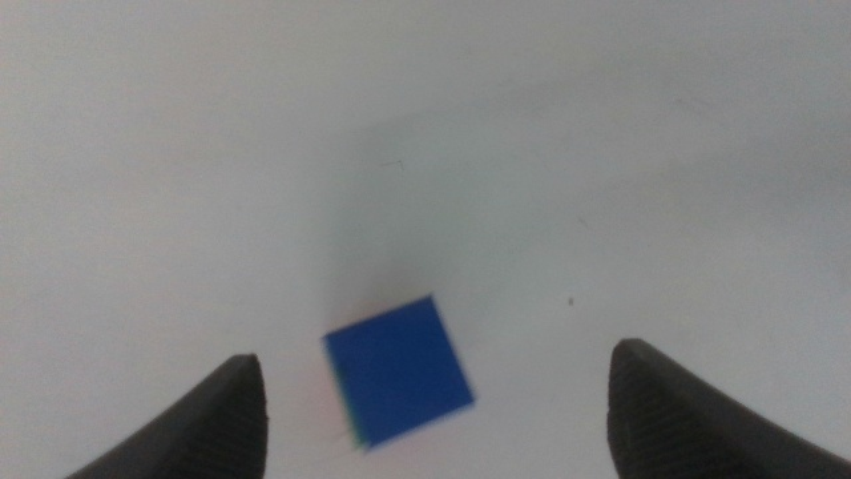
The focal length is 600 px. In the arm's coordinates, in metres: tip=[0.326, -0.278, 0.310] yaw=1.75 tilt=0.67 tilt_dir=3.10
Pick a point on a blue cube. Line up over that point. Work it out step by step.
Blue cube: at (398, 369)
Going straight down, the gripper lands at: (380, 410)
Offset right in the image ≈ 0.008 m
Offset up in the image ≈ 0.017 m
Image right, in the arm's axes = (cos(yaw), sin(yaw)) = (cos(1.75), sin(1.75)) = (-0.178, 0.984)
Image up, in the arm's axes = (-sin(yaw), cos(yaw)) = (-0.984, -0.178)
Move = offset right × image right + offset up × image up = 0.008 × (-0.178, 0.984) + 0.017 × (-0.984, -0.178) = (-0.018, 0.005) m
Target = tip + move = (0.326, -0.278) + (-0.018, 0.005) = (0.308, -0.273) m
Distance to move = √((-0.018)² + 0.005²) = 0.019 m
Already lined up (within 0.02 m)? 0.019 < 0.02, so yes
